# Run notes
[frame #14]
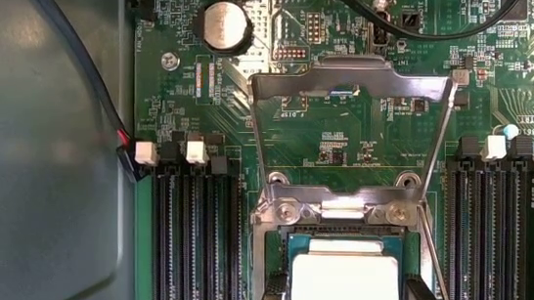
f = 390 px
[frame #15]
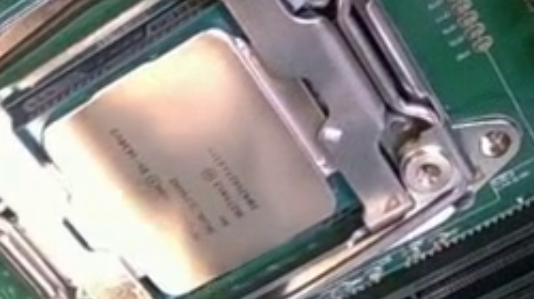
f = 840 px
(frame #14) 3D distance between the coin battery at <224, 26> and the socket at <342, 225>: 97 mm
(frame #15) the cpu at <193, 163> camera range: 144 mm
